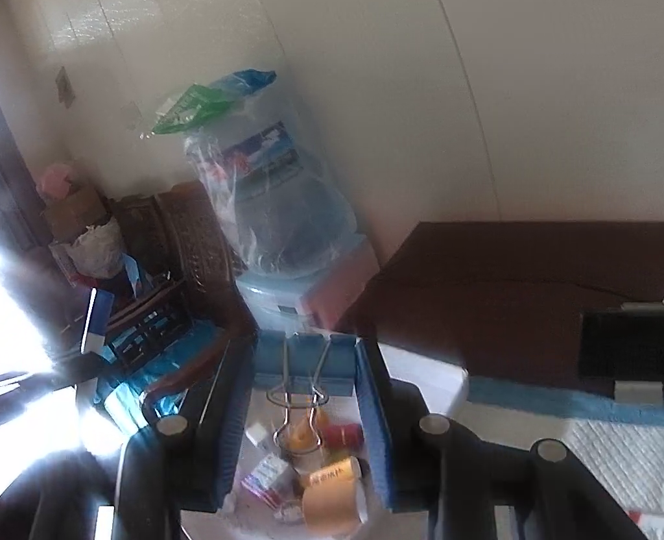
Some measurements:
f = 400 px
the depth at the dark wooden table at 533,279 in m? Digits only.
0.524
the depth at the white box at 429,370 in m? Digits only.
0.435
the depth at the yellow tape roll at 332,502 in m? Digits only.
0.311
